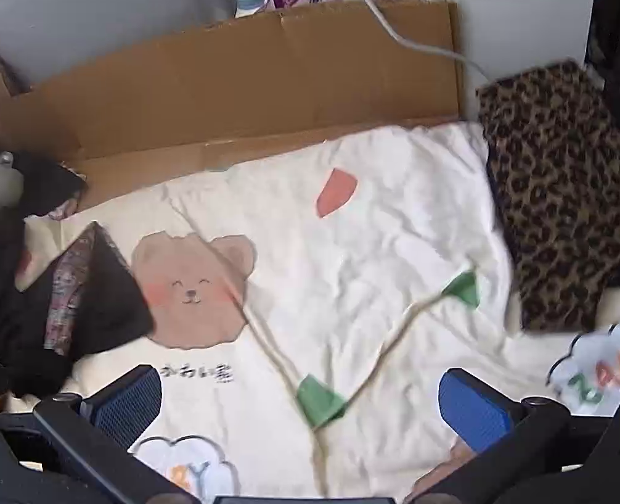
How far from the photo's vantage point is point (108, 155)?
0.912 meters

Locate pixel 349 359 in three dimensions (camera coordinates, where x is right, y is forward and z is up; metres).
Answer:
(0.048, 0.541, -0.129)

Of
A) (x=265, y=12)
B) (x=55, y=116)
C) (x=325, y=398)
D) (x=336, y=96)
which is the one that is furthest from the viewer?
(x=55, y=116)

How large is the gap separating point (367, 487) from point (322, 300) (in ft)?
0.799

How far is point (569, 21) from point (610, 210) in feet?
0.935

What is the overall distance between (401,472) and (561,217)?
13.65 inches

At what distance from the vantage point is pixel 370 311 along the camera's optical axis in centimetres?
56.6

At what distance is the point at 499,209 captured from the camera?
22.73 inches

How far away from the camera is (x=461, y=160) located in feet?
2.084

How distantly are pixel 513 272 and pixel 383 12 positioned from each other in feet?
1.248

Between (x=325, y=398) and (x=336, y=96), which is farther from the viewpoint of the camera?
(x=336, y=96)

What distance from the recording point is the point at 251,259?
649mm

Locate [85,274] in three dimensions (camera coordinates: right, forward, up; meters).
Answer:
(-0.354, 0.662, -0.034)

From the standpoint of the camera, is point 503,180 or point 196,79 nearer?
point 503,180

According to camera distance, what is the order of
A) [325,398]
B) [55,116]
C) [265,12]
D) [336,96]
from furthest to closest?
[55,116] > [336,96] > [265,12] > [325,398]

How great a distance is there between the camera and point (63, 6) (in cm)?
61.9

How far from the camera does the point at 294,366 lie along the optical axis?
55.3 cm

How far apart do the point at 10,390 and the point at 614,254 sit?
2.896 feet

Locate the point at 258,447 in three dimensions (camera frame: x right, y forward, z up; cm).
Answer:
(-6.1, 50.8, -23.2)

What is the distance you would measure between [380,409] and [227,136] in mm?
559

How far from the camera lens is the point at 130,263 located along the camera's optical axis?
70.2cm

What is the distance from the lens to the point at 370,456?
47.3 centimetres

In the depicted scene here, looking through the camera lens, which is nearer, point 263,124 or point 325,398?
point 325,398
